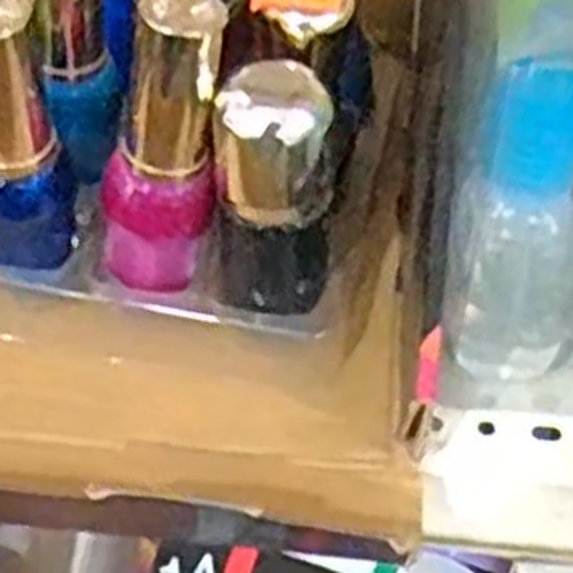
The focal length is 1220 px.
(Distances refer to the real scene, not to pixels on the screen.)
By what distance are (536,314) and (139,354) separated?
103mm

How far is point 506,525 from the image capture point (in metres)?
0.318

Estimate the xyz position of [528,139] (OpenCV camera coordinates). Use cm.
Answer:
(5.2, -3.1, 27.0)

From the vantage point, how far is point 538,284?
301 mm

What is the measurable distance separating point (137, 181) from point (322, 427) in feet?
0.256

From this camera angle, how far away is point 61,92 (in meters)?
0.322

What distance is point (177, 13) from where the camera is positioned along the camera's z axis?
0.273 meters

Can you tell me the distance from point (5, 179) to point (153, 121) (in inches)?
1.66

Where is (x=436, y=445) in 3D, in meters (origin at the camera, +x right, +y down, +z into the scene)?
(0.038, 0.040, 0.310)

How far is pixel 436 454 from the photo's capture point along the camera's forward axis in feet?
1.019

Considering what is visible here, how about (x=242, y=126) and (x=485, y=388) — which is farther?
(x=485, y=388)

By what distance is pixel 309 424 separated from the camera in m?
0.312

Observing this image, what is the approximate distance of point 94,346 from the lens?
327mm

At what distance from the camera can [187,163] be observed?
296 millimetres

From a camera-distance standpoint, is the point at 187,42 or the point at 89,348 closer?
the point at 187,42

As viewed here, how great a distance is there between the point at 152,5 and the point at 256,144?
0.126 feet

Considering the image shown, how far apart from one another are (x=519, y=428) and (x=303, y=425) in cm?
5.5

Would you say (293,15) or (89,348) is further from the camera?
(89,348)

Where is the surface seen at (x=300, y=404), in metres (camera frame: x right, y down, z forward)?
(0.004, 0.031, 0.314)

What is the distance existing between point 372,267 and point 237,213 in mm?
61

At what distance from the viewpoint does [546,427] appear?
314 millimetres
